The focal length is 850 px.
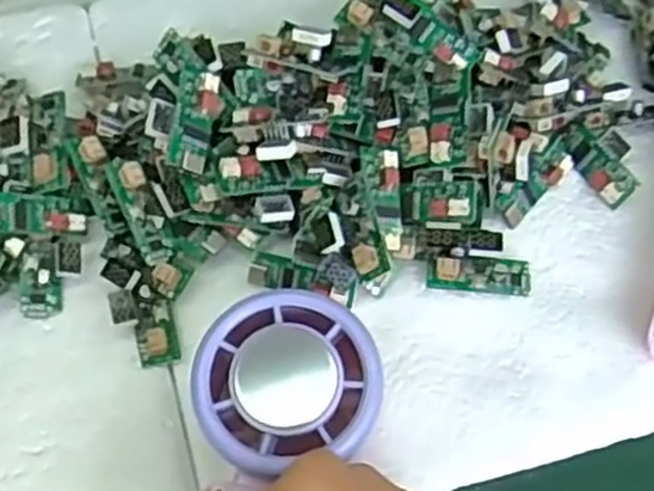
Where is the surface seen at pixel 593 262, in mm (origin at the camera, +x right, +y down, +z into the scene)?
(102, 7, 322)

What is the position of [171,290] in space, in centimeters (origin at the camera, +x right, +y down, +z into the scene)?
(-5.7, 1.8, 30.9)

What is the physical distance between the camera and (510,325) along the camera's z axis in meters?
0.31

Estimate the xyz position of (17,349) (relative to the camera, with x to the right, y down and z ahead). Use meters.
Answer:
(-0.112, 0.039, 0.308)

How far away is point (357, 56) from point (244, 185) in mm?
68

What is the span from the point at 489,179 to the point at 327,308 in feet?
0.32

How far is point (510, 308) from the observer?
1.026 feet

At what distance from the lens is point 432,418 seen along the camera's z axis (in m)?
0.29

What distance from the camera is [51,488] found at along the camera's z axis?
0.930 ft

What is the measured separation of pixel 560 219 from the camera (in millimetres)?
329

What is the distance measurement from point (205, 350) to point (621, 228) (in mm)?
173

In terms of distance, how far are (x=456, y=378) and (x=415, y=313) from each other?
29 mm

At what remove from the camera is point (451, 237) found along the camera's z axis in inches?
12.00

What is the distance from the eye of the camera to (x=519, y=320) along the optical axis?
31.1cm

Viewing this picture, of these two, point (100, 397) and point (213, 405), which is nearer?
point (213, 405)

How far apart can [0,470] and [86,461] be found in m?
0.03

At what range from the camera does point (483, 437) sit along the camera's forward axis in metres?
0.29

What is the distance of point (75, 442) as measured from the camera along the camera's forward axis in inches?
11.47

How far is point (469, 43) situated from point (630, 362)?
13.8cm

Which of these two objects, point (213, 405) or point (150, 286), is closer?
point (213, 405)
